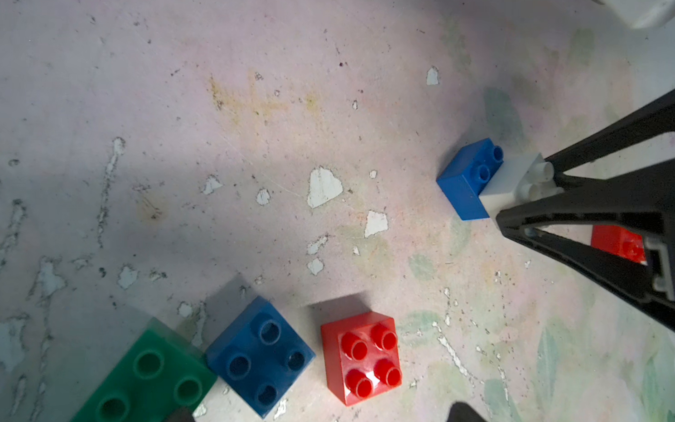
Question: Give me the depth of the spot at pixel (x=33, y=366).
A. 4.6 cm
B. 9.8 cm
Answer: B

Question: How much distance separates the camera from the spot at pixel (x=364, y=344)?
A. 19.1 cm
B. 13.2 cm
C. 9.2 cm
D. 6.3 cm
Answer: B

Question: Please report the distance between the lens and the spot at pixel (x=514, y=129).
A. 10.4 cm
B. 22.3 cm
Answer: B

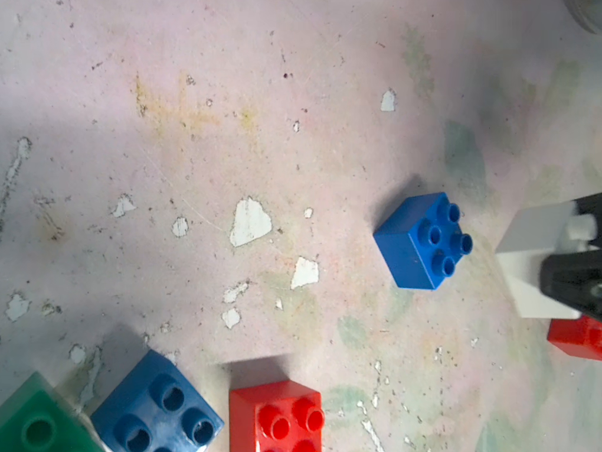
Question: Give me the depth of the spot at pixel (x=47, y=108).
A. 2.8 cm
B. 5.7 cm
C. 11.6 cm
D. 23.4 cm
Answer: C

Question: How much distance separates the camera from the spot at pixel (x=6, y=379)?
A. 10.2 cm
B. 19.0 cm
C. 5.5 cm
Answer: A

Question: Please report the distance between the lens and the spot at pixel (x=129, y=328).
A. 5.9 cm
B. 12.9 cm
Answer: B

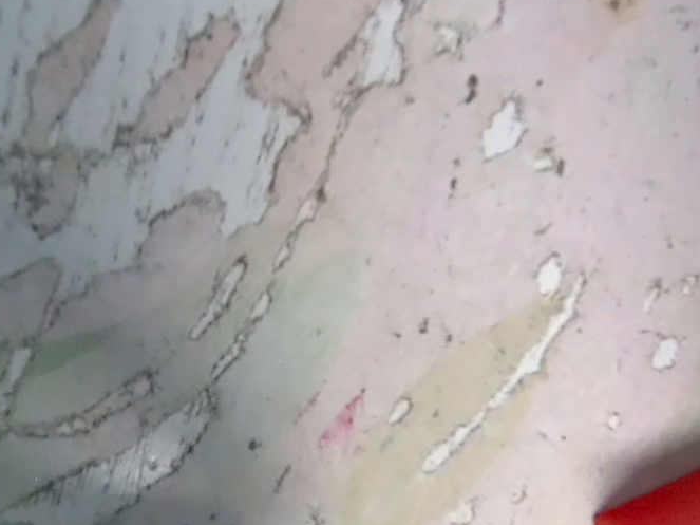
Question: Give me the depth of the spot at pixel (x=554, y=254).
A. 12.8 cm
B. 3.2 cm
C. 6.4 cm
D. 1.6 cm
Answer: A

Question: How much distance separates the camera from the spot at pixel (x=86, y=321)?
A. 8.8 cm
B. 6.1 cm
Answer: A

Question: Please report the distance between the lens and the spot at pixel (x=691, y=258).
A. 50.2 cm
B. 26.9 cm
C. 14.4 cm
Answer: C

